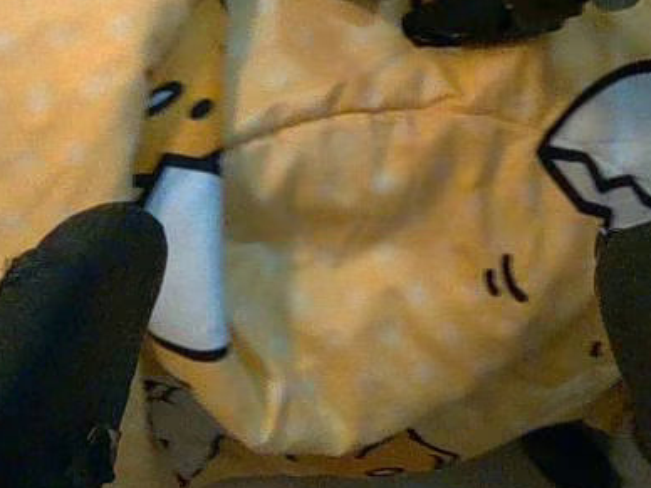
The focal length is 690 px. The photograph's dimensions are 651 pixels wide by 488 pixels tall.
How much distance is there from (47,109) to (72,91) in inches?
0.52

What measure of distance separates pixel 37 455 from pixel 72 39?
0.805 ft

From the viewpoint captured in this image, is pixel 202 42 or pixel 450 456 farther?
pixel 450 456

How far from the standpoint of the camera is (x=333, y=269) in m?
0.36

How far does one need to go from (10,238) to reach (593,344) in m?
0.33

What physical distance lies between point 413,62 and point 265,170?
8.8 centimetres

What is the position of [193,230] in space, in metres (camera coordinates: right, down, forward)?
(-0.057, -0.006, 0.297)

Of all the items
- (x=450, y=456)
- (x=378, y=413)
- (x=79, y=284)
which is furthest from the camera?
(x=450, y=456)

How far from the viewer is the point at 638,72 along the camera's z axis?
0.33 meters

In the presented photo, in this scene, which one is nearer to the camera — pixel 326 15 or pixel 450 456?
pixel 326 15

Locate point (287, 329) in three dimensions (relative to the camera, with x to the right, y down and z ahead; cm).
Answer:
(-1.9, 4.3, 35.5)

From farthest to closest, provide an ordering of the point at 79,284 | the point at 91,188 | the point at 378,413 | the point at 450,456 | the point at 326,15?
the point at 450,456 → the point at 378,413 → the point at 326,15 → the point at 91,188 → the point at 79,284

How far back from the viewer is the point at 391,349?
0.36 metres

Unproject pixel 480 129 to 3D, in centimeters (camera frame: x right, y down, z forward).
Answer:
(7.5, -5.5, 32.9)

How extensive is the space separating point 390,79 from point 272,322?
134 mm

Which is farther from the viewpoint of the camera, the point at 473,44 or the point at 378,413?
the point at 378,413

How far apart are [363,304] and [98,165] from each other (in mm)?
152

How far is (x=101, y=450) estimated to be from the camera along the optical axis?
0.269 ft

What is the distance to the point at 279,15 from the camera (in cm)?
32.1

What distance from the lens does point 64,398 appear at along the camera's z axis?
71 millimetres

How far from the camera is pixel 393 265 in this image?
0.35m

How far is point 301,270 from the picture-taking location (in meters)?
0.35

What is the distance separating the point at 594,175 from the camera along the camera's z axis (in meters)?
0.34
